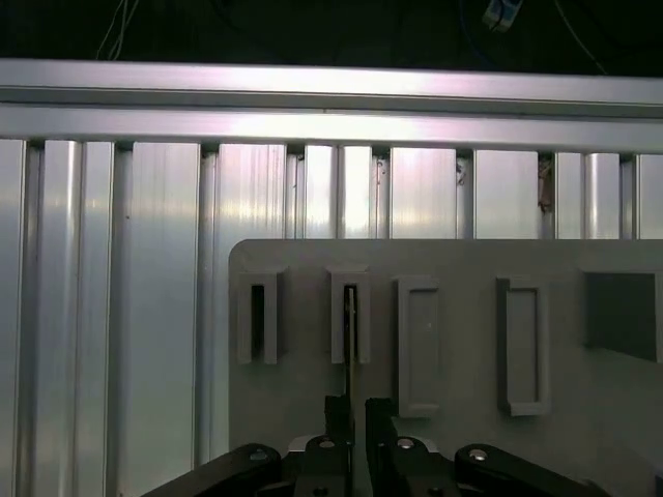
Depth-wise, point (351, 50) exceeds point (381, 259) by 33.8 in.
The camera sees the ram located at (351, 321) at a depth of 6.4 in.
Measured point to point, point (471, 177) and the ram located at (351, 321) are 3.6 in apart.
